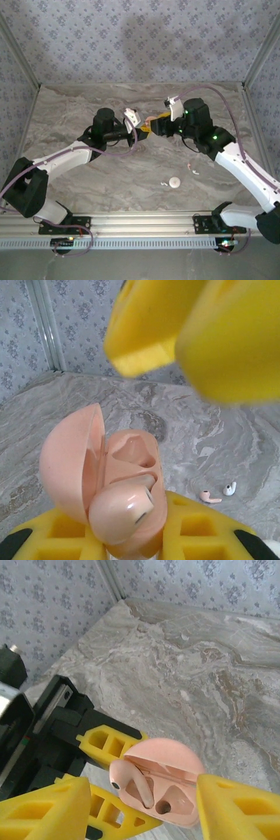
The loose white earbud located at <230, 488> to the loose pink earbud located at <207, 499>, how far?
[a] 20 mm [b] 40 mm
b
Tell me the distance from the viewpoint to the point at <121, 426>.
[a] 1026 mm [b] 494 mm
b
Compare the depth of the point at <74, 542> and the loose pink earbud located at <207, 499>. Which is farther?
[a] the point at <74, 542> [b] the loose pink earbud located at <207, 499>
b
Which is farther out, the loose white earbud located at <230, 488> or the point at <188, 421>?
[a] the loose white earbud located at <230, 488> [b] the point at <188, 421>
b
The point at <62, 514> is how far from the camera?
[a] 41 mm [b] 72 mm
b
depth from camera for the point at <13, 510>
[a] 335 mm [b] 607 mm
a
In the actual world, the point at <121, 426> is how far from the point at <13, 510>?
[a] 168 mm [b] 382 mm [c] 575 mm [d] 254 mm
d
